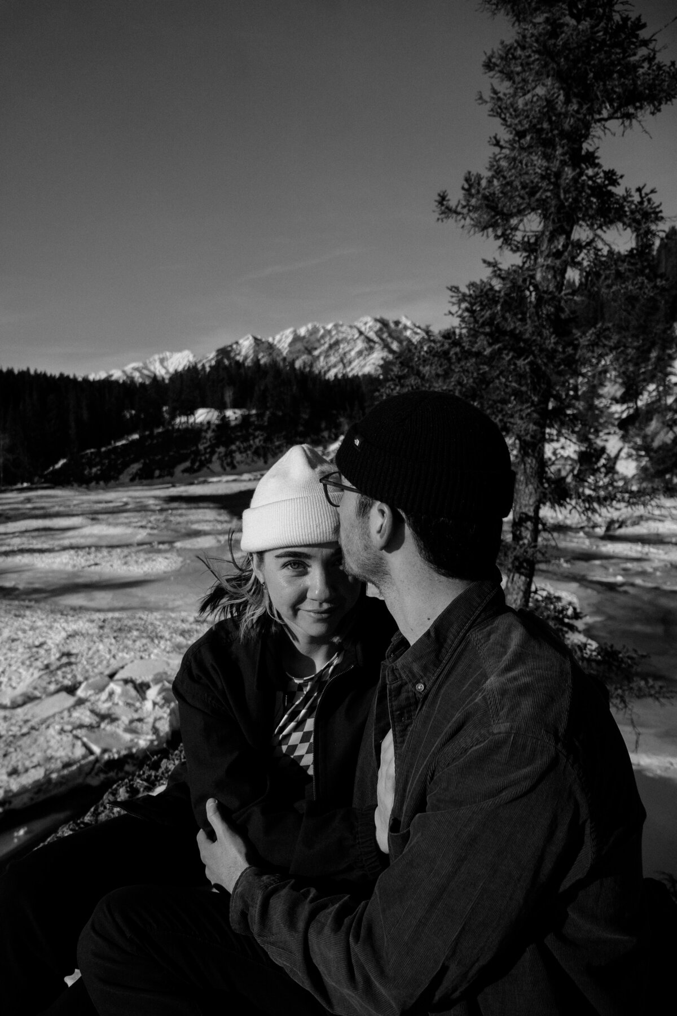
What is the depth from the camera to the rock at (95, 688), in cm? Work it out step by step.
Edges: (76, 694), (110, 679)
Real size across the line of sight ≈ 34.9 cm
Size in pixels = √((110 - 76)² + (694 - 679)²) = 37 px
Focal length ≈ 600 px
Distance = focal length × real size / size in pixels = 600 × 34.9 / 37 = 565.9 cm
